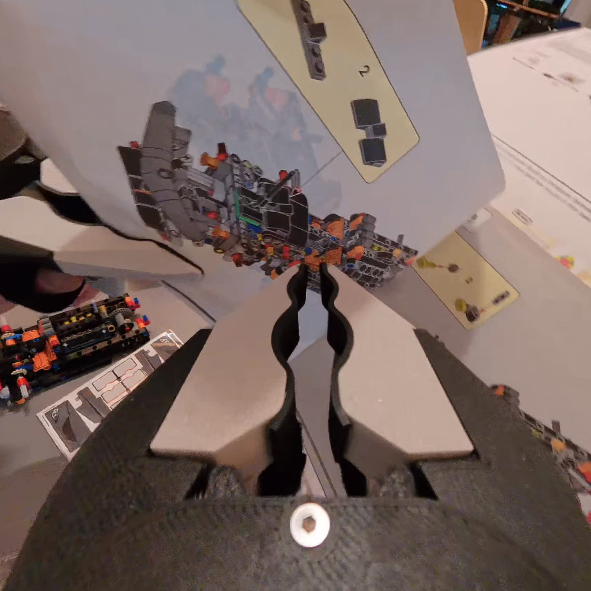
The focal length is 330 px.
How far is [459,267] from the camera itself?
0.20 metres

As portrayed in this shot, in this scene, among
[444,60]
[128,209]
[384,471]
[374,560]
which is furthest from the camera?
[128,209]

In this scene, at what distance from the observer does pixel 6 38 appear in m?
0.11

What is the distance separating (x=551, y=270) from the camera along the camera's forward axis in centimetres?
17.8

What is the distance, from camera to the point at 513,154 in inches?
8.73

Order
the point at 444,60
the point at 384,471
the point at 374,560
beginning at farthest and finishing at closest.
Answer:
the point at 444,60, the point at 384,471, the point at 374,560

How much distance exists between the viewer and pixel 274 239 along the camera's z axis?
16.6 cm

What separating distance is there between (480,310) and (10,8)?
0.775 ft

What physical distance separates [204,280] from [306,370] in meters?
0.10

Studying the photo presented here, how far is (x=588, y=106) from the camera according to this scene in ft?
0.76

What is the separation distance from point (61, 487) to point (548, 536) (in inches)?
3.21

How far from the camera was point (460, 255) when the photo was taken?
206 millimetres

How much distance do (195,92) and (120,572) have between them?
13.8 cm

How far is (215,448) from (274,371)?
0.88 inches

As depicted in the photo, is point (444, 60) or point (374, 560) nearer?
point (374, 560)

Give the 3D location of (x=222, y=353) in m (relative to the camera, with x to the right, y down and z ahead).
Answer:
(-0.019, 0.015, 0.086)

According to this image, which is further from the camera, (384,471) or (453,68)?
(453,68)

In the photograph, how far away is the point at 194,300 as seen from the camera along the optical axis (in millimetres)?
195

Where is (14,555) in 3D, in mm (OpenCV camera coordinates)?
(-241, 225, 298)

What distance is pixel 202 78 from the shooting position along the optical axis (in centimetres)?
12.2

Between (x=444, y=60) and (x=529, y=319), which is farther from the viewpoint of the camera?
(x=529, y=319)

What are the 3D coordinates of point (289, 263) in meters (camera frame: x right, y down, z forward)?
(-0.002, -0.017, 0.175)

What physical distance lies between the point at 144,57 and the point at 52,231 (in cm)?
9.6
